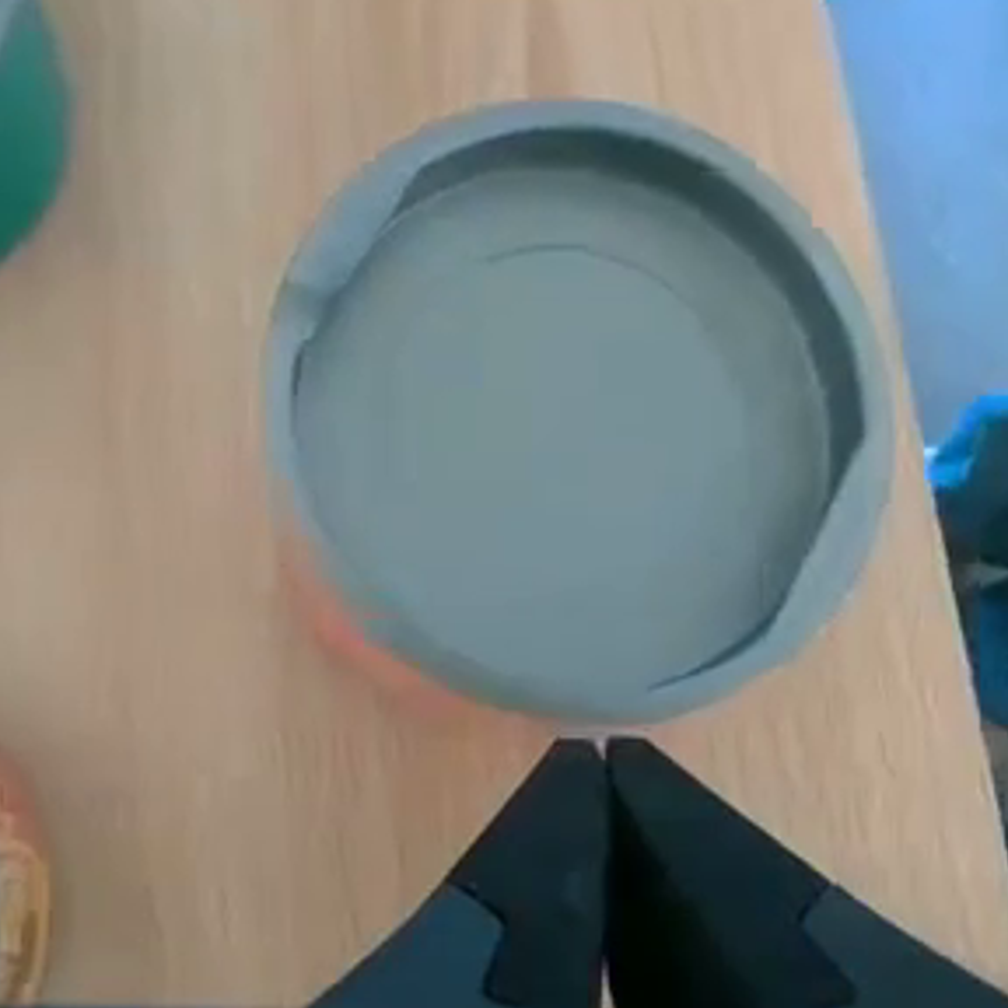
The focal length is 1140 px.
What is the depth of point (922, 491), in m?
0.189
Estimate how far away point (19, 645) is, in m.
0.159
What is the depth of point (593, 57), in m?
0.191
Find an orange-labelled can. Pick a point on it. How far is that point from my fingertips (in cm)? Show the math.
Where the fingertips would meet: at (590, 786), depth ≈ 11.0 cm
Orange-labelled can: at (575, 411), depth ≈ 12.9 cm
Forward = object depth − fingertip depth = 12.9 − 11.0 = 1.9 cm
Right of the fingertips ≈ 0.0 cm
Down from the fingertips ≈ -3.9 cm
Total distance = √(forward² + right² + down²) = √(1.9² + 0.0² + (-3.9)²) = 4.3 cm
